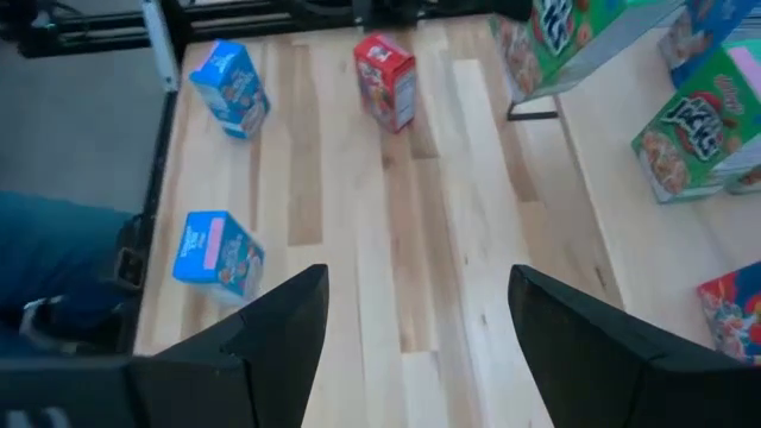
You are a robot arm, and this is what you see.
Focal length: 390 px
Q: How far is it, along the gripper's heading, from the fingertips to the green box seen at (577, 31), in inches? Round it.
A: For the fingertips to be even with the green box seen at (577, 31), the arm must advance 5 inches.
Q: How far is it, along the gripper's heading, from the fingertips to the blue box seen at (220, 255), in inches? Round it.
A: For the fingertips to be even with the blue box seen at (220, 255), the arm must advance 10 inches.
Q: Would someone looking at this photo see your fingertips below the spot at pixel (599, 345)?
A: No.
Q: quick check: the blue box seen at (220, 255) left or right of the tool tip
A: To line up with the blue box seen at (220, 255), the gripper must shift left.
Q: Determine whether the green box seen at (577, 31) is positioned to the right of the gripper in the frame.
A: Yes.
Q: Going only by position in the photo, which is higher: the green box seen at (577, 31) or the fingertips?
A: In the photo, the green box seen at (577, 31) appears higher than the fingertips.
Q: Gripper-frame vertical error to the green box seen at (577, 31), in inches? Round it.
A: The up/down offset of the green box seen at (577, 31) from the tool axis, in the gripper frame, is 3 inches up.
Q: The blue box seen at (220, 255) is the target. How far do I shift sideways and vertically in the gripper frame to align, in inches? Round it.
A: The in-plane displacement from the gripper axis to the blue box seen at (220, 255) amounts to 7 inches left and 5 inches down.
